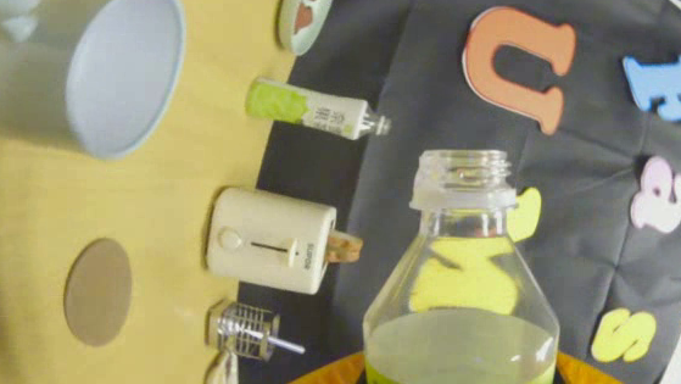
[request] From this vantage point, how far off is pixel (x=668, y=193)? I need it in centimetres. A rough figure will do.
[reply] about 82 centimetres
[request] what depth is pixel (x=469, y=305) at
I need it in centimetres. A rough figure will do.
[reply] about 10 centimetres
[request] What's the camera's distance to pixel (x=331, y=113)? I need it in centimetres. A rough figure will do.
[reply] about 54 centimetres
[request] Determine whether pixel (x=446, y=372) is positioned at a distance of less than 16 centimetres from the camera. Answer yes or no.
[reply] yes
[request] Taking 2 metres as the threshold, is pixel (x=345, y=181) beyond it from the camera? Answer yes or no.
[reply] no
